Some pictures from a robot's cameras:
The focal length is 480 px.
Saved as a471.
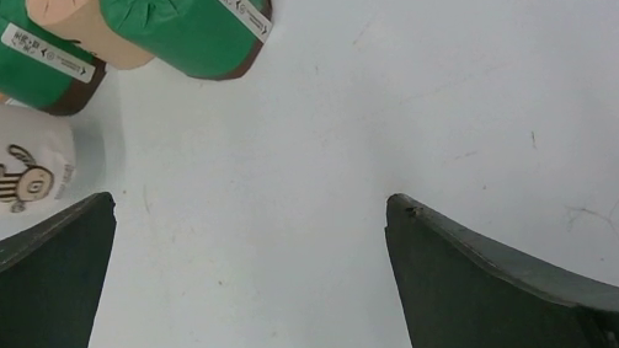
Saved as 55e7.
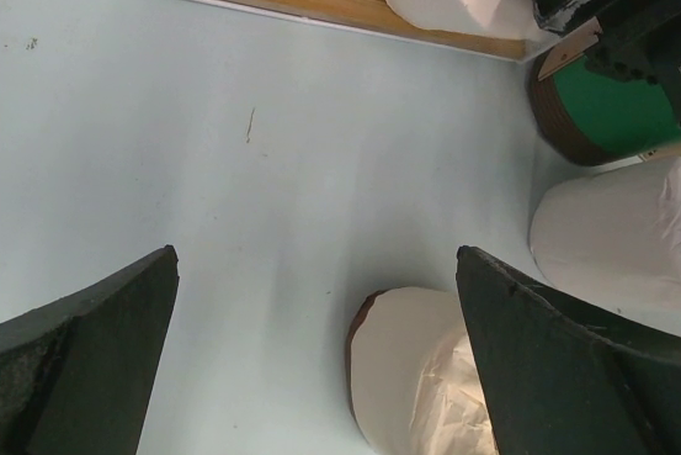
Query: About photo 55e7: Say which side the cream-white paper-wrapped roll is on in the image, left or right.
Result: right
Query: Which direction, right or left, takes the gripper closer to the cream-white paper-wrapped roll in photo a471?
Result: left
